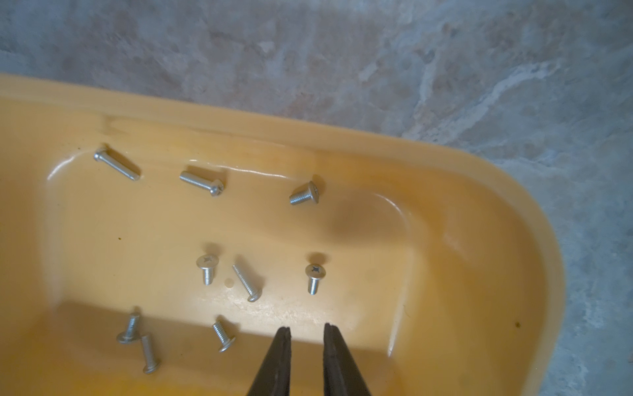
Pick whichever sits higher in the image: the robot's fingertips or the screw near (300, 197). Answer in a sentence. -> The screw near (300, 197) is higher in the image.
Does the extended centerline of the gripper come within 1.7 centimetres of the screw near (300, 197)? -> No
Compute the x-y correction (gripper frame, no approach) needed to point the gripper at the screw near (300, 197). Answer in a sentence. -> It's 0.5 centimetres left and 3.9 centimetres up in the gripper's frame.
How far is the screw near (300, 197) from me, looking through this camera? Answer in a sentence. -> It's 12.2 centimetres away.
